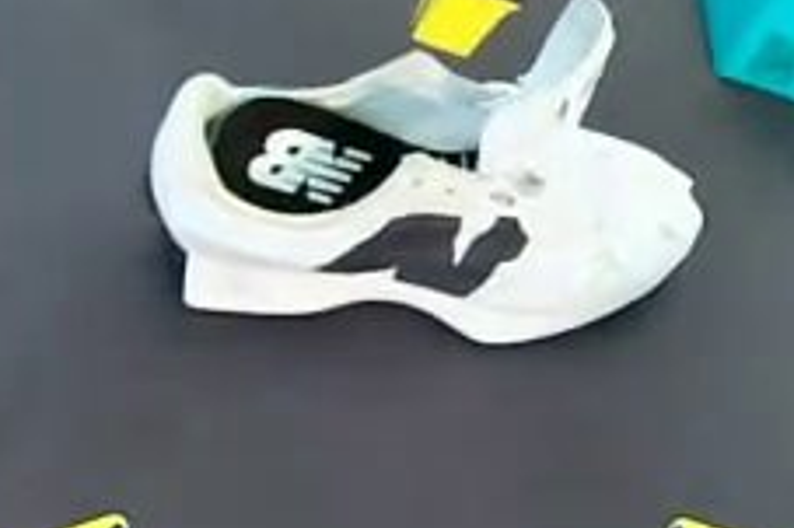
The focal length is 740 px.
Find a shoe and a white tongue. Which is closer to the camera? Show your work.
Shoe: at (463, 201), depth: about 32.3 cm
White tongue: at (554, 89), depth: about 27.0 cm
Depths: 27.0 < 32.3
Closer: white tongue
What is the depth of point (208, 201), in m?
0.310
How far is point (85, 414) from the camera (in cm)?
34.6
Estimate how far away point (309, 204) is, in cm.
34.2
